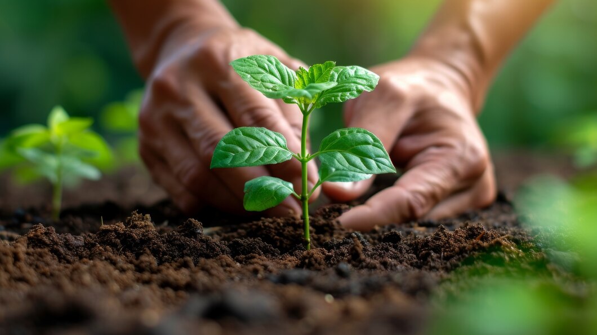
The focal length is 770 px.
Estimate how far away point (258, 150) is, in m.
0.425
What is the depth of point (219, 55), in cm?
54.2
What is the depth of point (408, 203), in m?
0.535
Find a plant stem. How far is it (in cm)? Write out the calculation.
Position in the image: (305, 177)
Edges: (304, 109), (307, 249)
Size in the image = sqrt((307 - 304)**2 + (249 - 109)**2) = 140 px
Actual size ~ 8.0 cm
Depth = focal length * actual size / size in the image = 770 * 8.0 / 140 = 44.0 cm
